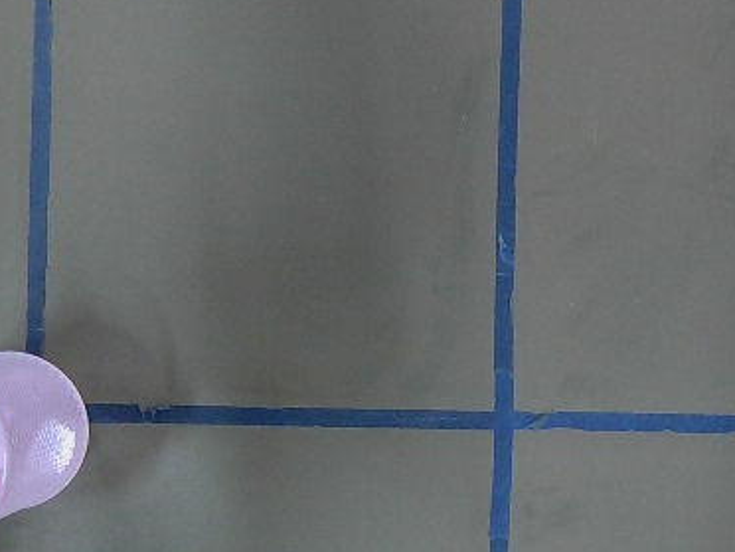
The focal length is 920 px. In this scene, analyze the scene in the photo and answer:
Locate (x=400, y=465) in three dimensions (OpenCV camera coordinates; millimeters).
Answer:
(17, 100, 481)

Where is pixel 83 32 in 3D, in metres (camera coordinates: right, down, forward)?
(-0.146, -0.126, 0.505)

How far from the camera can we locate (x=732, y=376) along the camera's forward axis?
468 mm

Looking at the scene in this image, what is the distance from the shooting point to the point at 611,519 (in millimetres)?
470

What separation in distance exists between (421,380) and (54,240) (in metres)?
0.205

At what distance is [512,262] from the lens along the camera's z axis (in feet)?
1.577

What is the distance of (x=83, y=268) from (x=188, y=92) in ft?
0.351

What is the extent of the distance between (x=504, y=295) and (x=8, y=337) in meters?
0.260

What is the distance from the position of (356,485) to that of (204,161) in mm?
188

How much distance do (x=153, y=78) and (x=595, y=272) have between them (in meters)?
0.253

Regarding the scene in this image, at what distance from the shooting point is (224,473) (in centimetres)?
48.8

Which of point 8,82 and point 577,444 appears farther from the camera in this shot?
point 8,82

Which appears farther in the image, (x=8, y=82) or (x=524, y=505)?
(x=8, y=82)

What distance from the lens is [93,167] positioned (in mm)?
501

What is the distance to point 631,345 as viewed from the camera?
0.473 metres

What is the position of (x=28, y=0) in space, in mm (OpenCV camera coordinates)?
(-175, -142, 508)

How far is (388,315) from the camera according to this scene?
485 millimetres

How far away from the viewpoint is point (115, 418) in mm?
494

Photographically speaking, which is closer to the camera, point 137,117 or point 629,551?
point 629,551

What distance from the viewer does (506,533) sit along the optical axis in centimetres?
47.4
